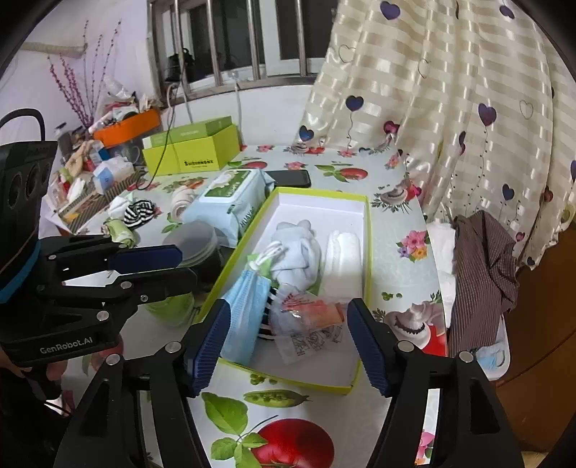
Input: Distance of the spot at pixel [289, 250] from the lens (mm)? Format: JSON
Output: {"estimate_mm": 228}
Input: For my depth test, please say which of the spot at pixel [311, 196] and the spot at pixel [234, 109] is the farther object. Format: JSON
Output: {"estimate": "spot at pixel [234, 109]"}
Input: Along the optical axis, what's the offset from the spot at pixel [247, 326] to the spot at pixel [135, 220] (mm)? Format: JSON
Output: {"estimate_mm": 193}
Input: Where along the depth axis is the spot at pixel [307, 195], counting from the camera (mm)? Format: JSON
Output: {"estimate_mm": 356}
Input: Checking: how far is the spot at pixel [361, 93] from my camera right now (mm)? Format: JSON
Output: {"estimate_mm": 409}
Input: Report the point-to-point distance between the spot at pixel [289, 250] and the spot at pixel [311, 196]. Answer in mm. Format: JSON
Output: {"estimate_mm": 158}
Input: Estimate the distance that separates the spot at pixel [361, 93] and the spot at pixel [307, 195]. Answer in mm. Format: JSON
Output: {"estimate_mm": 309}
